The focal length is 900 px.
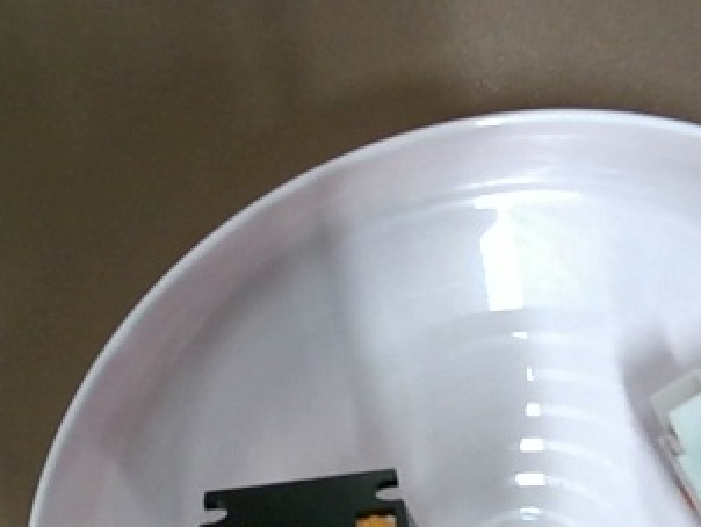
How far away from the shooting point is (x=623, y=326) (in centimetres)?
16.4

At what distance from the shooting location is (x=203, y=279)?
5.96 inches

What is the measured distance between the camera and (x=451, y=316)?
162 mm

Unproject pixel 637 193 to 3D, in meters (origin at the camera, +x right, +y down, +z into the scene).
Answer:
(0.050, -0.012, 0.155)

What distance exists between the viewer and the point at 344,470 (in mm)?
167

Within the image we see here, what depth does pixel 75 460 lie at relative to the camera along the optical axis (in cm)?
15.6

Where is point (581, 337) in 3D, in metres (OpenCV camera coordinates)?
(0.043, 0.014, 0.164)

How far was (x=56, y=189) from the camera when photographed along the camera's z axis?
0.161 metres

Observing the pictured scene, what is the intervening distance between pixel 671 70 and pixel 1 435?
14.0 centimetres

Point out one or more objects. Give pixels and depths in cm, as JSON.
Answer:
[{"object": "white plate", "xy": [328, 286], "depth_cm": 15.9}]

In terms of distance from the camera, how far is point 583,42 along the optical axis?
15.9cm

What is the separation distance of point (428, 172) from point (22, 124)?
71 mm

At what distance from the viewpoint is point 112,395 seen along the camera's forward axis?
0.155 meters

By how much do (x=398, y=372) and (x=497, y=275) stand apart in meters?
0.025
